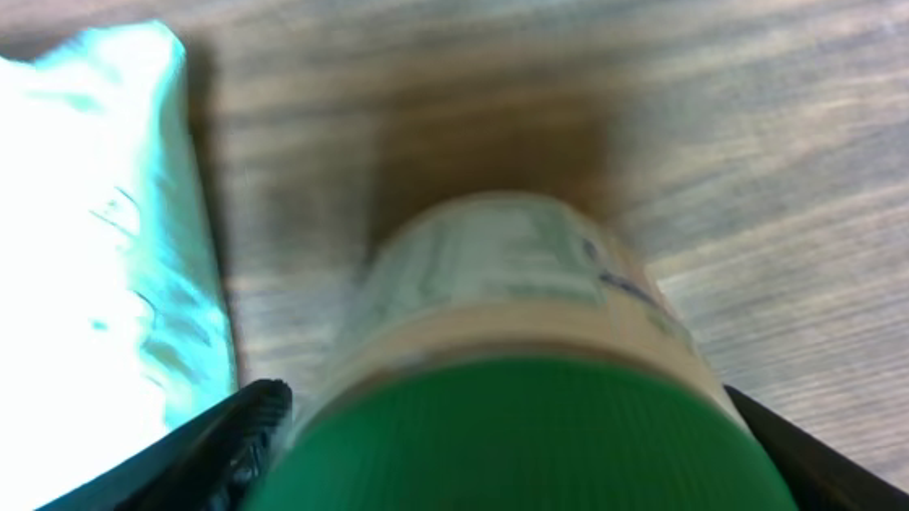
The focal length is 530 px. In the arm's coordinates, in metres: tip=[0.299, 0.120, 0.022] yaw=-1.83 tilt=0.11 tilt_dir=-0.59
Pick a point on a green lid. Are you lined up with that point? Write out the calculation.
Green lid: at (508, 435)
Going straight down, the gripper lands at: (494, 326)
Offset right in the picture ~ -0.001 m
Offset up in the picture ~ 0.027 m, after correcting for the viewing angle (in raw pixels, the point is below the landing spot)
Picture right, in the arm's axes = (cos(yaw), sin(yaw)) = (cos(-1.83), sin(-1.83)) = (-0.256, -0.967)
Picture up, in the arm's axes = (-sin(yaw), cos(yaw)) = (0.967, -0.256)
Move = offset right * picture right + offset up * picture up = -0.001 * (-0.256, -0.967) + 0.027 * (0.967, -0.256) = (0.026, -0.006) m
Target = tip + move = (0.299, 0.120) + (0.026, -0.006) = (0.325, 0.114) m
Length of the move = sqrt(0.026**2 + (-0.006)**2) = 0.027 m
Lined up (within 0.02 m)? 0.027 >= 0.02, so no
